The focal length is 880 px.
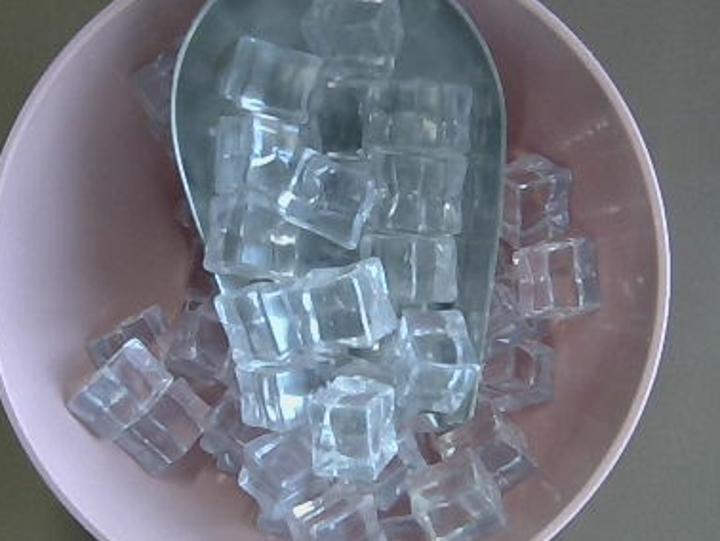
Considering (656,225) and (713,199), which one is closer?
(656,225)

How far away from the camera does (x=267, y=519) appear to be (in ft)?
0.964

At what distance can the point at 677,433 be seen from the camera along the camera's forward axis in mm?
338

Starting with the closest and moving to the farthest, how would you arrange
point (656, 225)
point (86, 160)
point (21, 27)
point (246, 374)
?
point (656, 225)
point (246, 374)
point (86, 160)
point (21, 27)

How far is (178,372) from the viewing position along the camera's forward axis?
0.988ft

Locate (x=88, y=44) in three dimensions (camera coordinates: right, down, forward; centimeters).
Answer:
(-8.1, -6.7, 26.5)

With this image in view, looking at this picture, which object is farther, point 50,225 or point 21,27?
point 21,27

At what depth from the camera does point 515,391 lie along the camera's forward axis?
0.299 meters

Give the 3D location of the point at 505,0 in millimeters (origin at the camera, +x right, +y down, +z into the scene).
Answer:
(40, -75, 251)

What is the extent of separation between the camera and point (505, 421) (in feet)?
0.954

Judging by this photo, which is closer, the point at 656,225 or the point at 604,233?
the point at 656,225

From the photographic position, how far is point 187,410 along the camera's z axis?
297 millimetres

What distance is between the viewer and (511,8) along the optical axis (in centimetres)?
25.2

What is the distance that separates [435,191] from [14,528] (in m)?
0.232

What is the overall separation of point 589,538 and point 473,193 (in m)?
0.159

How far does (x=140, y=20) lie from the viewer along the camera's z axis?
0.271 m

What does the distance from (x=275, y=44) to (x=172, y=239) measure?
10.2 centimetres

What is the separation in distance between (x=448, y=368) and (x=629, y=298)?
6.1 centimetres

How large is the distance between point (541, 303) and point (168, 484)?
14.1 centimetres

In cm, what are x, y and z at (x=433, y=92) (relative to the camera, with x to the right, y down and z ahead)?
(2.1, -5.1, 26.0)

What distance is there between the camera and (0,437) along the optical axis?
0.361 metres

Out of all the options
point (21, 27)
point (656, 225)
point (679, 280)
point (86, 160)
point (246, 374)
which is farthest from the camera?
point (21, 27)

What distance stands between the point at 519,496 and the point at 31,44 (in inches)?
10.40
